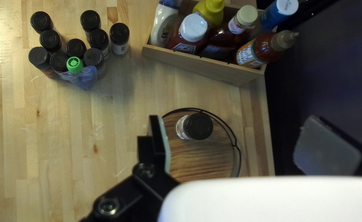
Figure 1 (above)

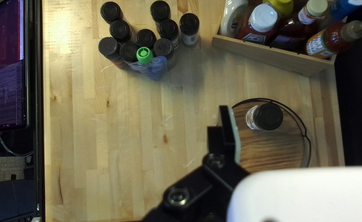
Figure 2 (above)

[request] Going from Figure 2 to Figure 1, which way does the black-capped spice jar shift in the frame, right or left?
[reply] Left.
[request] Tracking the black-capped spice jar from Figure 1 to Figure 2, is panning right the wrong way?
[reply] No.
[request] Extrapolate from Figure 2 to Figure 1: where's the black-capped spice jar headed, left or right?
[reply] Left.
